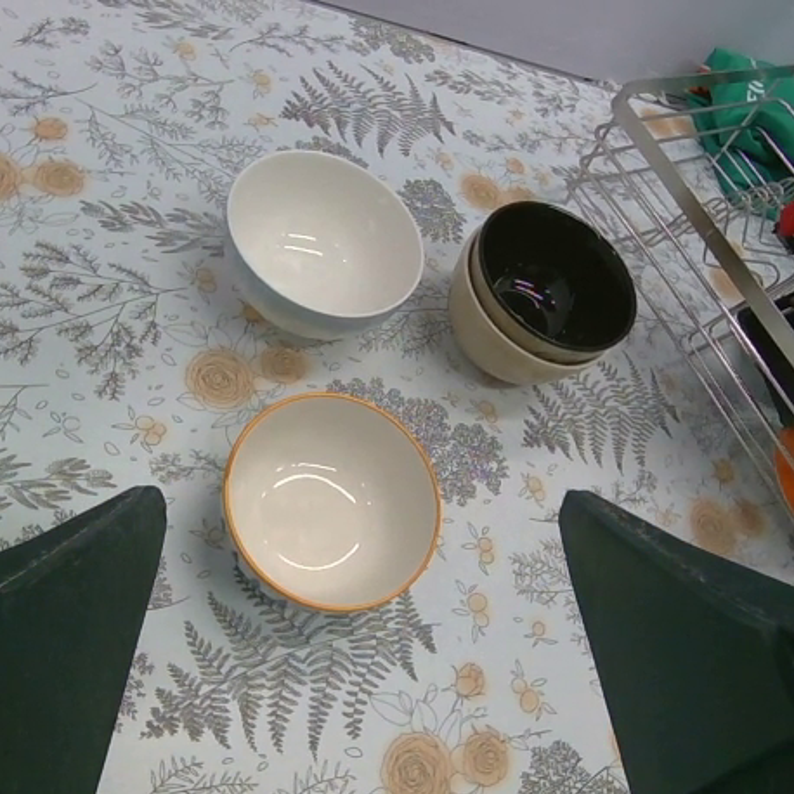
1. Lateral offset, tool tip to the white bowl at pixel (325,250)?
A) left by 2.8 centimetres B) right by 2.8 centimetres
A
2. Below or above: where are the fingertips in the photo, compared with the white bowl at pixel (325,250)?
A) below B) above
A
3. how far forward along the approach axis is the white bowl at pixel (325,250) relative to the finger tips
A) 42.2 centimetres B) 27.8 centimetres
B
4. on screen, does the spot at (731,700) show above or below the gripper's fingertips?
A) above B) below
B
